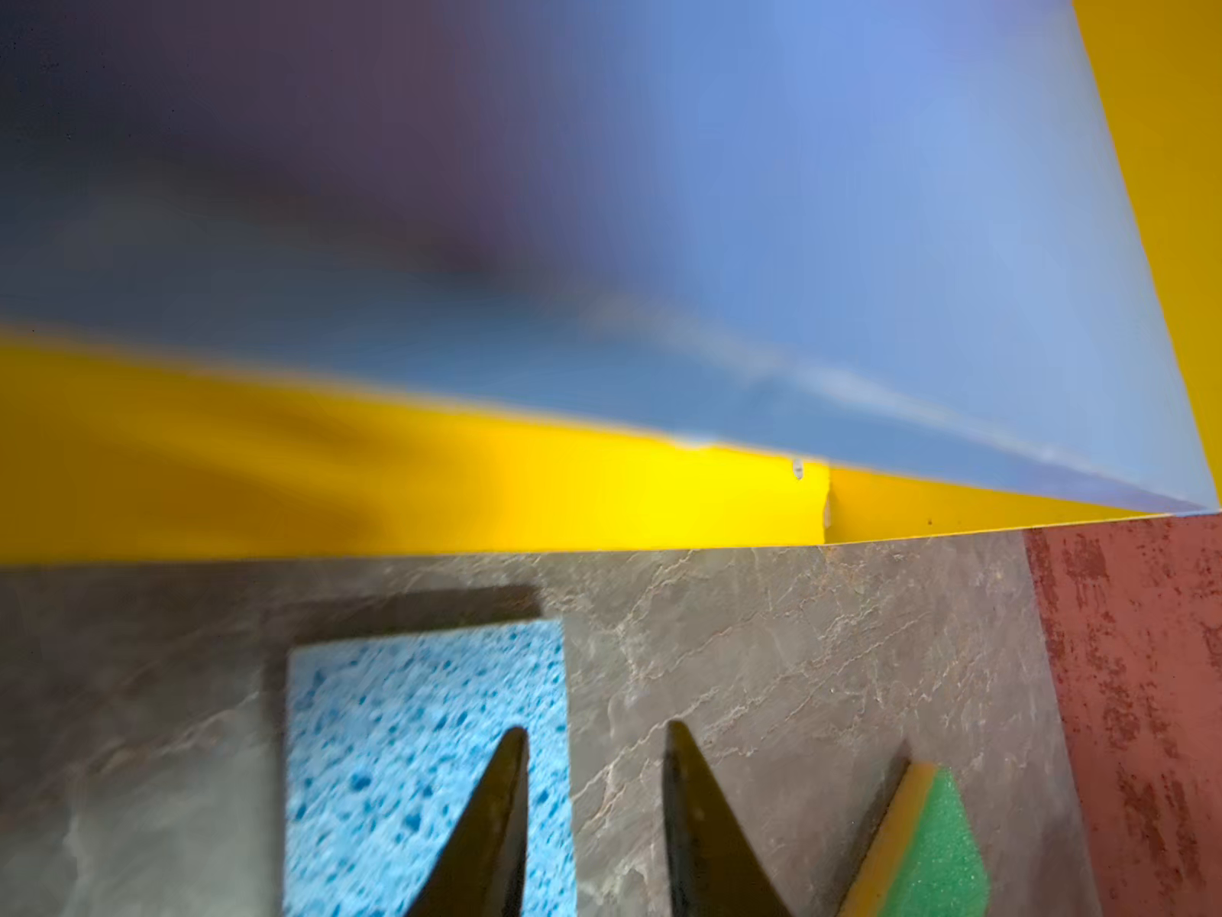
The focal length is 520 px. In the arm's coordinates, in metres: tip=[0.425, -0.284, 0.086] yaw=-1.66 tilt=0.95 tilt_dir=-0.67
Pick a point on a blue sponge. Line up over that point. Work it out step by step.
Blue sponge: pixel (400, 708)
Where the gripper would land: (464, 703)
Error right in the image ≈ -0.017 m
Error up in the image ≈ 0.000 m
Image right, in the arm's axes = (cos(yaw), sin(yaw)) = (cos(-1.66), sin(-1.66)) = (-0.089, -0.996)
Image up, in the arm's axes = (-sin(yaw), cos(yaw)) = (0.996, -0.089)
Move = error right × image right + error up × image up = -0.017 × (-0.089, -0.996) + 0.000 × (0.996, -0.089) = (0.002, 0.017) m
Target = tip + move = (0.425, -0.284) + (0.002, 0.017) = (0.427, -0.267) m
Length of the move = √(0.002² + 0.017²) = 0.017 m
Already lined up (within 0.02 m)? 0.017 < 0.02, so yes
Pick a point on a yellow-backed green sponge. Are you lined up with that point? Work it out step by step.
Yellow-backed green sponge: pixel (919, 876)
Where the gripper would land: (464, 703)
Error right in the image ≈ 0.235 m
Error up in the image ≈ -0.093 m
Image right, in the arm's axes = (cos(yaw), sin(yaw)) = (cos(-1.66), sin(-1.66)) = (-0.089, -0.996)
Image up, in the arm's axes = (-sin(yaw), cos(yaw)) = (0.996, -0.089)
Move = error right × image right + error up × image up = 0.235 × (-0.089, -0.996) + (-0.093) × (0.996, -0.089) = (-0.114, -0.226) m
Target = tip + move = (0.425, -0.284) + (-0.114, -0.226) = (0.311, -0.510) m
Length of the move = √((-0.114)² + (-0.226)²) = 0.253 m
Lined up (within 0.02 m)? 0.253 ≥ 0.02, so no
